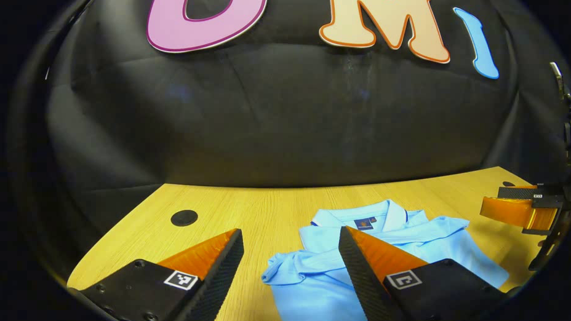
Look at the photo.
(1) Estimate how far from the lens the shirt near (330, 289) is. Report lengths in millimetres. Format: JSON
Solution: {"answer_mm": 176}
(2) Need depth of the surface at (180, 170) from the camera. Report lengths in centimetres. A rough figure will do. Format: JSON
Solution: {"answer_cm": 41}
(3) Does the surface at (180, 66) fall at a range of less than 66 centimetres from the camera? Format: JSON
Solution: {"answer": true}
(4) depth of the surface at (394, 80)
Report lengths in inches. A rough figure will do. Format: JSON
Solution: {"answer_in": 12}
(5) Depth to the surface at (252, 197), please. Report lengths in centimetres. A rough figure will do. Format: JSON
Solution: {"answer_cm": 39}
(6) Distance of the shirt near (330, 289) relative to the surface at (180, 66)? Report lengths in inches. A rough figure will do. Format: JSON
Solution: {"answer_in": 19}
